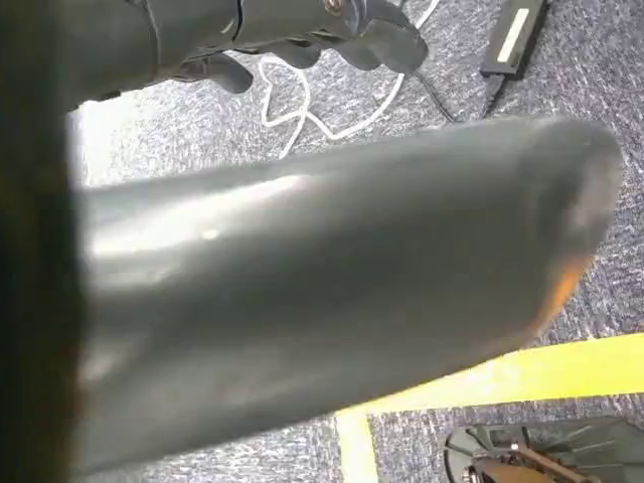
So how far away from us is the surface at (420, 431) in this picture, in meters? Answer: 0.596 m
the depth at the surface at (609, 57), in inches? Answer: 21.0 in
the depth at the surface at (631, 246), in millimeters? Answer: 480 mm
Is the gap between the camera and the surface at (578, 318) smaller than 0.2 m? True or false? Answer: false
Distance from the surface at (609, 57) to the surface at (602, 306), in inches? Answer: 11.9 in
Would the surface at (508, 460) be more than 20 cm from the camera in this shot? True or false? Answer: true
